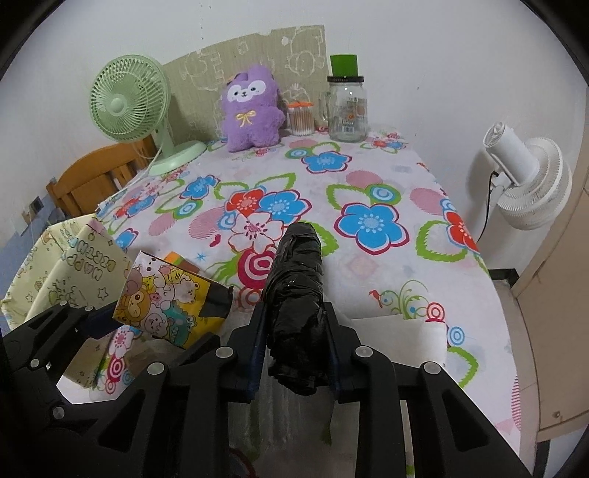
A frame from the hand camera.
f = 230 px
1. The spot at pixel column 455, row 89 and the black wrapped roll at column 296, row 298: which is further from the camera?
The spot at pixel column 455, row 89 lies farther out.
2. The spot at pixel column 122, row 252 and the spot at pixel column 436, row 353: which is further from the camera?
The spot at pixel column 122, row 252 lies farther out.
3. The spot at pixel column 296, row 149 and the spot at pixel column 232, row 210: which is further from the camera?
The spot at pixel column 296, row 149 lies farther out.
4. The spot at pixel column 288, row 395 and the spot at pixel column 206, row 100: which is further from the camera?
The spot at pixel column 206, row 100 lies farther out.
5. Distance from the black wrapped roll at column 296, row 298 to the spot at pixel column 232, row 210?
approx 21.5 cm
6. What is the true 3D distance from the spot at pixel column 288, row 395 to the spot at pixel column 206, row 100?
66.6 cm
